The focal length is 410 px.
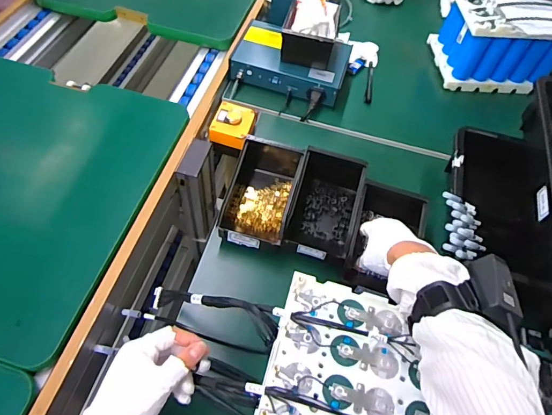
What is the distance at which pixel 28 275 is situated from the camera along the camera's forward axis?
65.2 centimetres

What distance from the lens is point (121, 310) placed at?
61.0cm

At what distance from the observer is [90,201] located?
2.393 feet

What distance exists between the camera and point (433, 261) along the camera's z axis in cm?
46.2

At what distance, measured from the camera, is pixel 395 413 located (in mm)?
417

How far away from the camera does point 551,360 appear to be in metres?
0.583

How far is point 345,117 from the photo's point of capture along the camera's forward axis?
83.4 cm

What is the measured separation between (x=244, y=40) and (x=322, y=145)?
0.926 ft

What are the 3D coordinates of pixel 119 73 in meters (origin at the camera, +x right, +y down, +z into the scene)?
(-0.506, -0.433, 1.289)

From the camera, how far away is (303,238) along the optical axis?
0.672 meters

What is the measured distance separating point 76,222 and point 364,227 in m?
0.492

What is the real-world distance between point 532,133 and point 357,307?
1.558 feet

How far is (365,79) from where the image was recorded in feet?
2.987

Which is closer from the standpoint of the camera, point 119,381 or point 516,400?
point 516,400

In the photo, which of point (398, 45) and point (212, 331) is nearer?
point (212, 331)

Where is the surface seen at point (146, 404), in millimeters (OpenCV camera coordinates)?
(-123, 186, 387)

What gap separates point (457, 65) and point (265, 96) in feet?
1.384

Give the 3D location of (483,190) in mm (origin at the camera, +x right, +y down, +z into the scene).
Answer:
(370, -31, 743)

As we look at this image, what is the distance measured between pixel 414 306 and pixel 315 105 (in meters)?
0.489

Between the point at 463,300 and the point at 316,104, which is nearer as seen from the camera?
the point at 463,300

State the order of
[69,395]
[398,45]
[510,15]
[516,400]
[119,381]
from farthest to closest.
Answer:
[398,45]
[510,15]
[69,395]
[119,381]
[516,400]

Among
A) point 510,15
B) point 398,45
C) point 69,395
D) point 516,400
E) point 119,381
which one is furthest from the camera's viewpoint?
point 398,45

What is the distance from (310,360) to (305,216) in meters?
0.290
